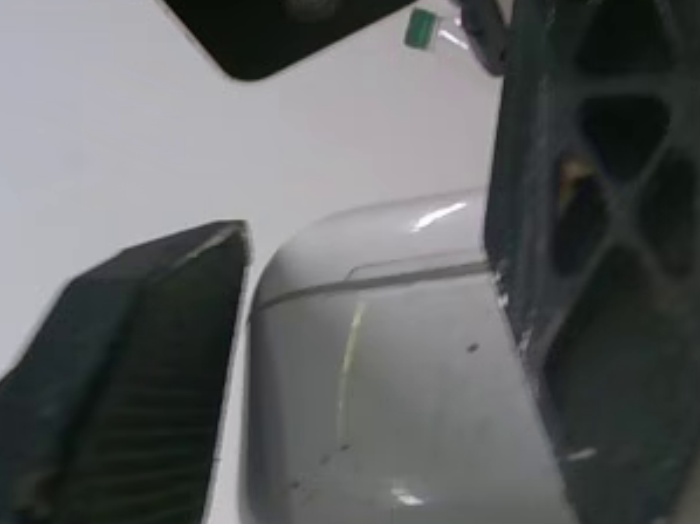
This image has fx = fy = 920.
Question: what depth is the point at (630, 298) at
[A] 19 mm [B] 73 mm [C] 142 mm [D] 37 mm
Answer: B

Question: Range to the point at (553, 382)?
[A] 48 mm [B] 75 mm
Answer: B

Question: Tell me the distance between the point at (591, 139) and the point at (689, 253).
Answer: 13 mm

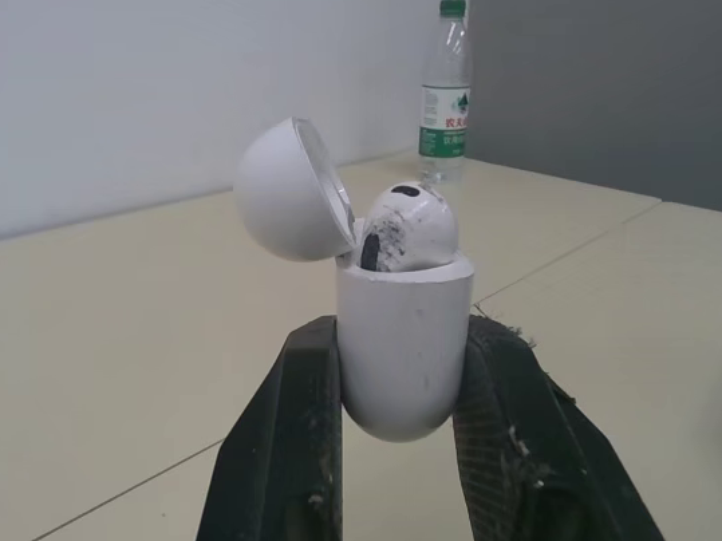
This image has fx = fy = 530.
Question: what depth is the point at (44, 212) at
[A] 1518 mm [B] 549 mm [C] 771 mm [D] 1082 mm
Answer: B

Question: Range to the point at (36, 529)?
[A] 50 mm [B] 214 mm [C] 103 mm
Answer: B

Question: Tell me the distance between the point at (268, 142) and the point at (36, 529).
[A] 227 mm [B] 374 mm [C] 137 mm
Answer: A

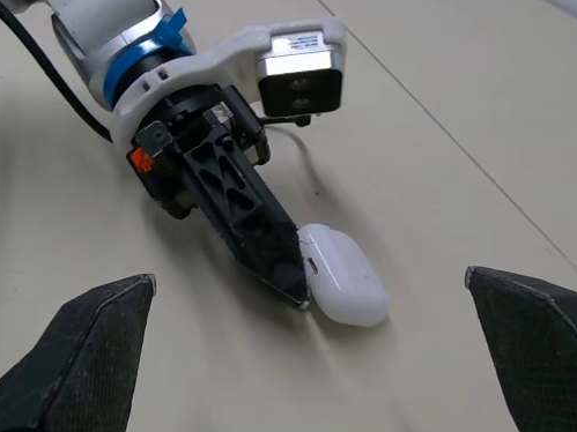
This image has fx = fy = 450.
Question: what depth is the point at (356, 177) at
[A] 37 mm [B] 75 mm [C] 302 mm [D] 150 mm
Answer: C

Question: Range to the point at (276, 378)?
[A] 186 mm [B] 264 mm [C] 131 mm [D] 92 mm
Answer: A

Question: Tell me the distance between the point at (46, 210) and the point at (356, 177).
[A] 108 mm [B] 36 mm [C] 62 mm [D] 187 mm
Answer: D

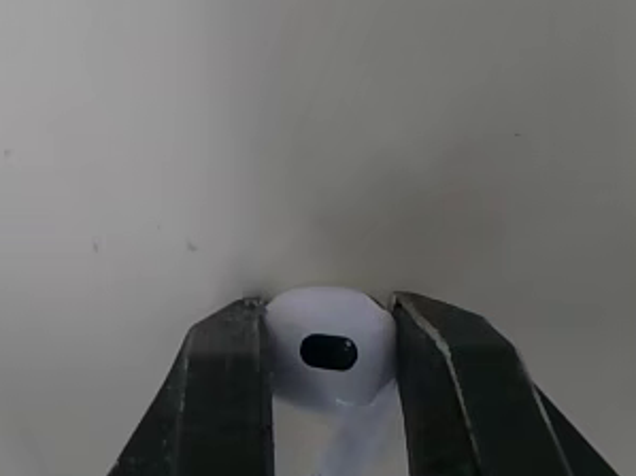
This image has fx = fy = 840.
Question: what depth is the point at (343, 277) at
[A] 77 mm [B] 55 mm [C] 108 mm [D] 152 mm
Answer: C

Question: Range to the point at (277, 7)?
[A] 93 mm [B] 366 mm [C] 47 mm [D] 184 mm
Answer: A

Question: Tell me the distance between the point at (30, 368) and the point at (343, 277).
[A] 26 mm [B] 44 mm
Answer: B

